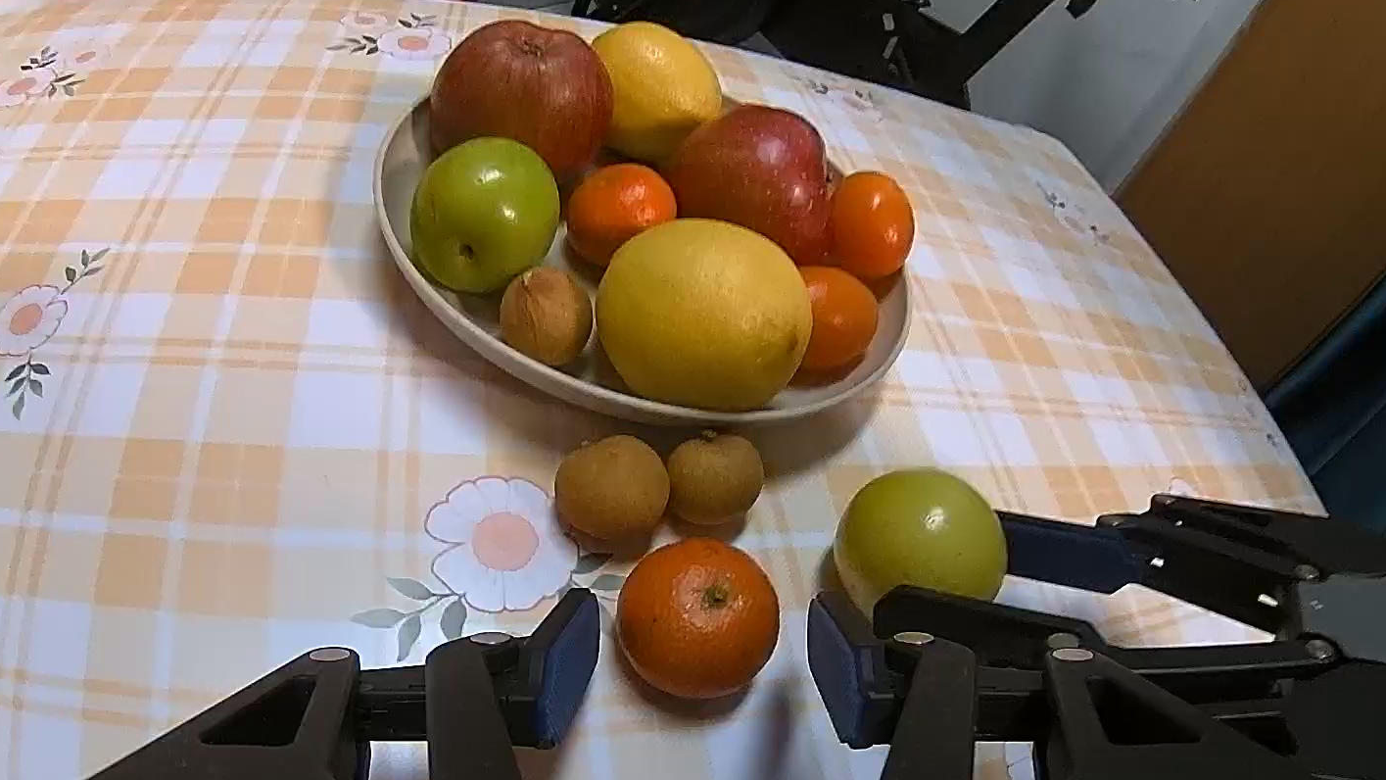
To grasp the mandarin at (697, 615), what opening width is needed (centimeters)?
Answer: 3.6 cm
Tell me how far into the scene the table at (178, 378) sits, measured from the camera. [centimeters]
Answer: 17.0 cm
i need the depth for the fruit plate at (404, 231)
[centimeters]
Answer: 20.6 cm
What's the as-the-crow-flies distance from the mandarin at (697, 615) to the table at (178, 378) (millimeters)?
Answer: 158 mm
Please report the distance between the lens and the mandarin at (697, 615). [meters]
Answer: 0.155 m
